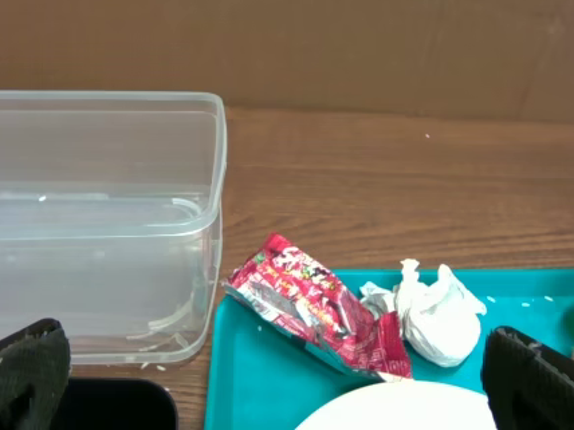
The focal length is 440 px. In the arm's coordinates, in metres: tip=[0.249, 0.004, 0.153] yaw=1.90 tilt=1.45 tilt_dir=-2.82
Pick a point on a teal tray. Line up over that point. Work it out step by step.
Teal tray: pixel (271, 383)
Spot straight below the gripper: below the picture
Gap right in the picture ~ 0.006 m
Gap up in the picture ~ 0.094 m
Picture right, in the arm's axes = (cos(yaw), sin(yaw)) = (cos(1.90), sin(1.90)) = (-0.323, 0.946)
Picture up, in the arm's axes = (-sin(yaw), cos(yaw)) = (-0.946, -0.323)
Move = gap right * picture right + gap up * picture up = 0.006 * (-0.323, 0.946) + 0.094 * (-0.946, -0.323) = (-0.091, -0.025) m
Target = tip + move = (0.249, 0.004) + (-0.091, -0.025) = (0.158, -0.021) m
Distance to move = sqrt((-0.091)**2 + (-0.025)**2) = 0.094 m
Already lined up (within 0.02 m)? 0.094 >= 0.02, so no
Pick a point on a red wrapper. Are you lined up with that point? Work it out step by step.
Red wrapper: pixel (295, 294)
Spot straight below the gripper: below the picture
Gap right in the picture ~ 0.020 m
Gap up in the picture ~ 0.145 m
Picture right, in the arm's axes = (cos(yaw), sin(yaw)) = (cos(1.90), sin(1.90)) = (-0.323, 0.946)
Picture up, in the arm's axes = (-sin(yaw), cos(yaw)) = (-0.946, -0.323)
Move = gap right * picture right + gap up * picture up = 0.020 * (-0.323, 0.946) + 0.145 * (-0.946, -0.323) = (-0.144, -0.028) m
Target = tip + move = (0.249, 0.004) + (-0.144, -0.028) = (0.105, -0.024) m
Distance to move = sqrt((-0.144)**2 + (-0.028)**2) = 0.147 m
Lined up (within 0.02 m)? 0.147 >= 0.02, so no
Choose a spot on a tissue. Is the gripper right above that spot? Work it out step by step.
Tissue: pixel (439, 308)
Spot straight below the gripper: below the picture
Gap right in the picture ~ 0.112 m
Gap up in the picture ~ 0.133 m
Picture right, in the arm's axes = (cos(yaw), sin(yaw)) = (cos(1.90), sin(1.90)) = (-0.323, 0.946)
Picture up, in the arm's axes = (-sin(yaw), cos(yaw)) = (-0.946, -0.323)
Move = gap right * picture right + gap up * picture up = 0.112 * (-0.323, 0.946) + 0.133 * (-0.946, -0.323) = (-0.162, 0.063) m
Target = tip + move = (0.249, 0.004) + (-0.162, 0.063) = (0.087, 0.067) m
Distance to move = sqrt((-0.162)**2 + 0.063**2) = 0.174 m
Lined up (within 0.02 m)? 0.174 >= 0.02, so no
